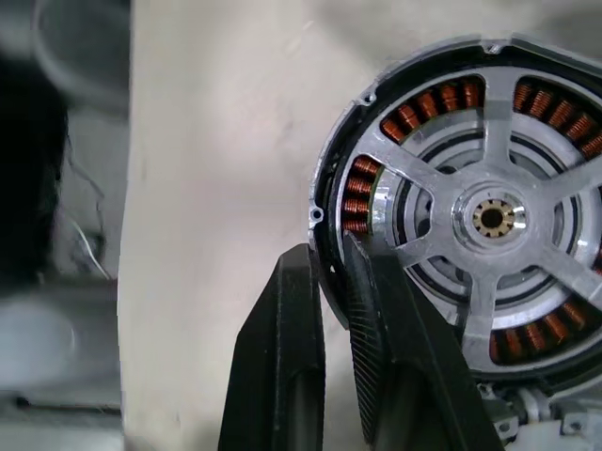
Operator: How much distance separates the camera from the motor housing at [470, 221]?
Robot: 9.3 cm.
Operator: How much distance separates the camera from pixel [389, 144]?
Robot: 9.6 cm.
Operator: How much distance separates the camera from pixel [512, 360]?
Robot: 9.5 cm.
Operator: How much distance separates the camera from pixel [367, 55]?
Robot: 14.2 cm.
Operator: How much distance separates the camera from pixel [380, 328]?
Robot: 6.3 cm.
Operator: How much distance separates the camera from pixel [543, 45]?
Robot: 8.8 cm.
